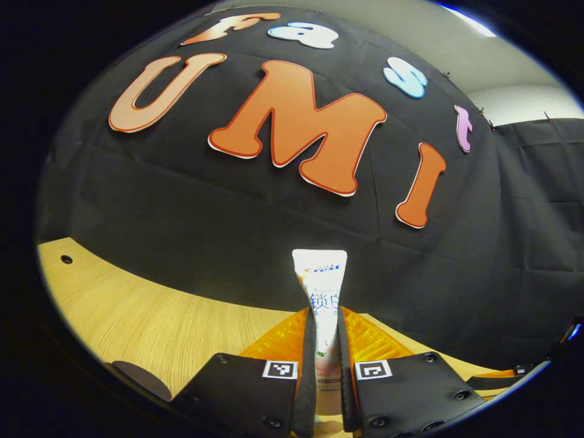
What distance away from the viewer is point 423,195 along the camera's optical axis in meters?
0.526

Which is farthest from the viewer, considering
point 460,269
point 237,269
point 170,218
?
point 460,269

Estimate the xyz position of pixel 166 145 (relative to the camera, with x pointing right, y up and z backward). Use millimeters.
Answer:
(-284, 182, -338)

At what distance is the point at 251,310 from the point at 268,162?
16.74 inches

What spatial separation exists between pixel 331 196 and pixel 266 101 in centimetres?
30.3

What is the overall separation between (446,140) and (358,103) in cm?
42.6

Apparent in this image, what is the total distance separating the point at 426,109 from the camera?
1.540ft

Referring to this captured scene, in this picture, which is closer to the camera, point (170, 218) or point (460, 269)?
point (170, 218)

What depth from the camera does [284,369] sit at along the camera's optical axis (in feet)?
0.185

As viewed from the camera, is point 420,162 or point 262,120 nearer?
point 262,120

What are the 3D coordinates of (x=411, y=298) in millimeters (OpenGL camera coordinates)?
(449, -350, -587)

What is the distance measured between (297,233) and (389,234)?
28.3 centimetres

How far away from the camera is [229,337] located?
0.318 metres

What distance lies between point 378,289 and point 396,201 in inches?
13.24

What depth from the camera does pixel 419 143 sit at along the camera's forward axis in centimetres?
48.5

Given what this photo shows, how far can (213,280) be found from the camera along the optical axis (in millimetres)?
428

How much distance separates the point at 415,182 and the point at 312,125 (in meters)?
0.370

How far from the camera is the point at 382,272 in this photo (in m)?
0.548

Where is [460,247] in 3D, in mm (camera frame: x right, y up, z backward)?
(674, -130, -560)

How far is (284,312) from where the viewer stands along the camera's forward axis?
19.31 inches

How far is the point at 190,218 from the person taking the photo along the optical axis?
38.7 cm

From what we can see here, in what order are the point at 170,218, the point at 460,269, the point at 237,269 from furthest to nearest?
the point at 460,269, the point at 237,269, the point at 170,218

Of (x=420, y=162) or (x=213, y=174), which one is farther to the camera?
(x=420, y=162)
